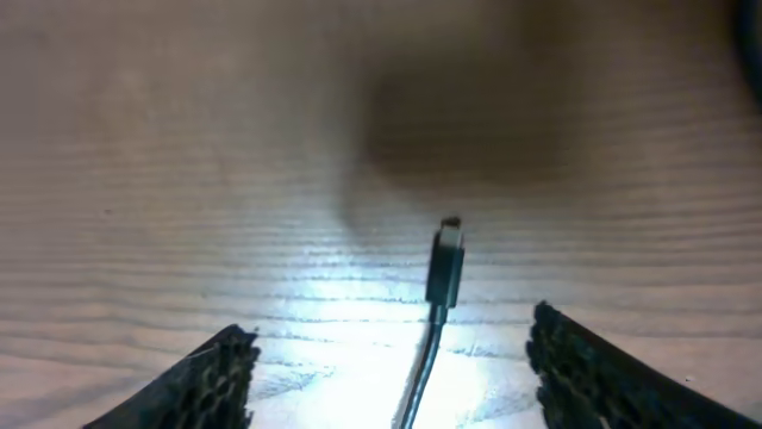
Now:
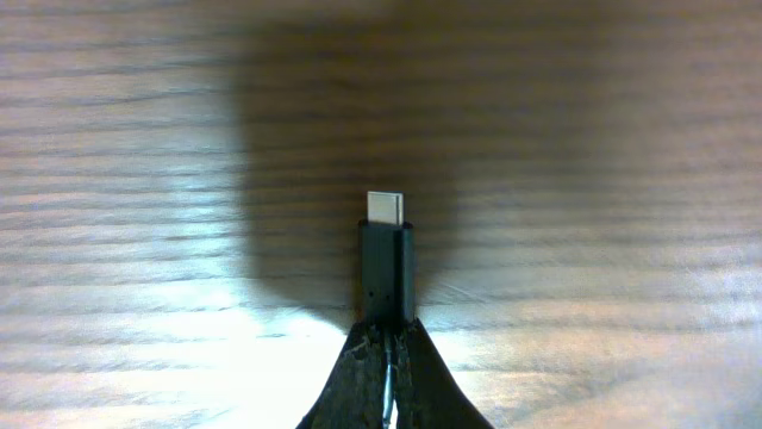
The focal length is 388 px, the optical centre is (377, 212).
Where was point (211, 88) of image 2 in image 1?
[345, 174]
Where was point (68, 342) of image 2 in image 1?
[247, 316]
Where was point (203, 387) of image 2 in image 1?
[317, 356]
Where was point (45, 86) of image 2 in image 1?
[269, 173]
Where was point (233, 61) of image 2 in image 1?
[358, 161]
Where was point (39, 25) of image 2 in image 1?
[273, 147]
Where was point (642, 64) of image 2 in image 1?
[578, 159]
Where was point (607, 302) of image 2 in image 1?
[586, 309]
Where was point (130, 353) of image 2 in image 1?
[279, 327]
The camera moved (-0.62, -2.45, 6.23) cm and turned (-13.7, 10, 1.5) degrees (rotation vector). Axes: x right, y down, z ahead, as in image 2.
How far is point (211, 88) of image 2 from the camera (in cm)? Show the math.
In image 1: (345, 174)
Lens distortion: small
Without the rotation = (345, 174) rotated by (13.7, -10, -1.5) degrees = (269, 75)
Parallax in x = 269 - 211 = 58 px
Pixels from centre = 269 - 377 = -108 px
Depth = (focal length * move right - pixels from centre * move ahead) / parallax = (388 * (-0.62) - (-108) * 6.23) / 58 = (-240.56 - (-672.84)) / 58 = 432.28 / 58 = 7.5 cm
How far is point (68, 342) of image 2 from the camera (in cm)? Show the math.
In image 1: (247, 316)
Lens distortion: small
Without the rotation = (247, 316) rotated by (13.7, -10, -1.5) degrees = (174, 229)
Parallax in y = 229 - 342 = -113 px
Pixels from centre = 229 - 212 = 17 px
Depth = (focal length * move down - pixels from centre * move ahead) / parallax = (388 * (-2.45) - 17 * 6.23) / (-113) = (-950.6 - 105.91) / (-113) = -1056.51 / (-113) = 9.3 cm
